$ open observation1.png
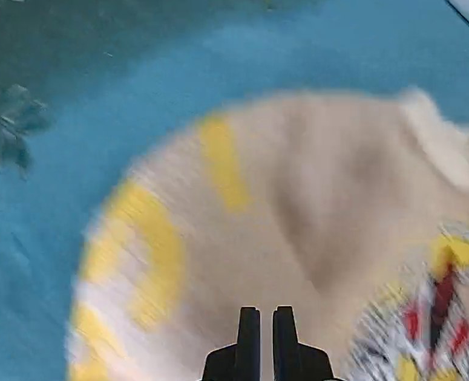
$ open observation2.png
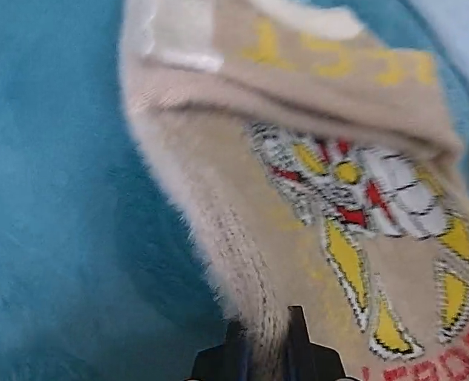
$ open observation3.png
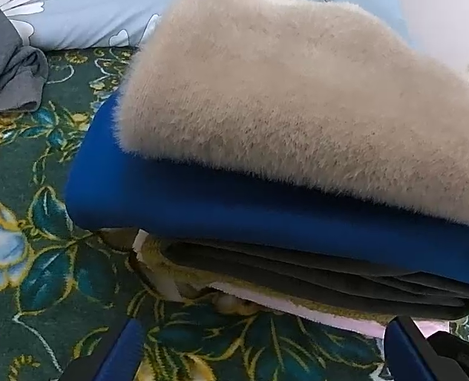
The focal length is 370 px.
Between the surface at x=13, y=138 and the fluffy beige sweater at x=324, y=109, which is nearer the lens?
fluffy beige sweater at x=324, y=109
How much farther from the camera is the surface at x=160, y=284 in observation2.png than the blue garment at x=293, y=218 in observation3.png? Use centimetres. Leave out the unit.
3.5
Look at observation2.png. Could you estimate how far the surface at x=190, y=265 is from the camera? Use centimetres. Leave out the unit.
23.5
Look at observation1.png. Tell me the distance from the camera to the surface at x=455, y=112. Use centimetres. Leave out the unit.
36.2
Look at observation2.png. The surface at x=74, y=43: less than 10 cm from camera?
No.
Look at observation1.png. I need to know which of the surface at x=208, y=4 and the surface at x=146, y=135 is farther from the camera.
surface at x=208, y=4
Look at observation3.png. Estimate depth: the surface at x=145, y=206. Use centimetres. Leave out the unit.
20.6
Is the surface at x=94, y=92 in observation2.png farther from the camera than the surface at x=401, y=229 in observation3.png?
Yes.
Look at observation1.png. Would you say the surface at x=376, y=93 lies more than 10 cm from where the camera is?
Yes.
